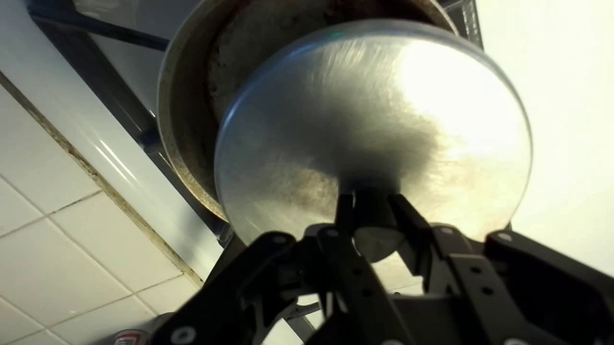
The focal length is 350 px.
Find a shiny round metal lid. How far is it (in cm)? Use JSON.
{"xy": [380, 106], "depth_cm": 14.4}
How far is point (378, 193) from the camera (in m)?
0.161
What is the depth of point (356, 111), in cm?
14.6
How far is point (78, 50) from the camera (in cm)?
23.7
